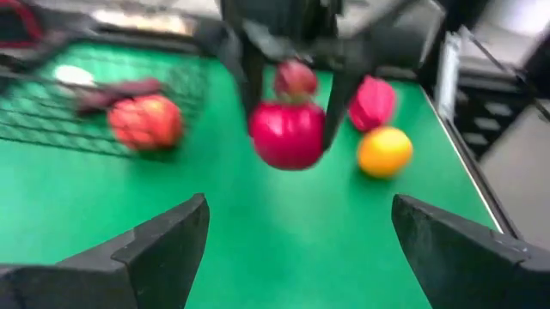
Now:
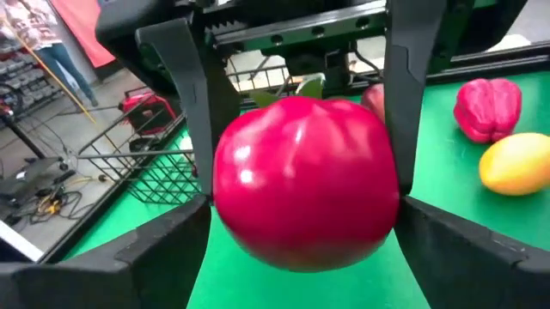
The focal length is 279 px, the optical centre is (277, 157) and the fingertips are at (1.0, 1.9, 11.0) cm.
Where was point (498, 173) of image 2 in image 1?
[371, 159]
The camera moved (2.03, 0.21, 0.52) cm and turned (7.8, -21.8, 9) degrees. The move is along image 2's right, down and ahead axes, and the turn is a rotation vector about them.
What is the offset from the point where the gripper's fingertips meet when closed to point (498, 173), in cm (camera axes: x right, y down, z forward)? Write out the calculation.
Same point in image 1: (371, 159)
Lens distortion: small, but the shift is too small to rely on once the turn is undone
Depth ≈ 26.4 cm
Right of the camera ≈ 21.2 cm
Down from the camera ≈ 1.6 cm
From the fingertips = (right, down, depth) - fingertips = (21.2, 1.6, 26.4) - (1.0, 1.9, 11.0) = (20.2, -0.3, 15.4) cm
Between the fingers? no
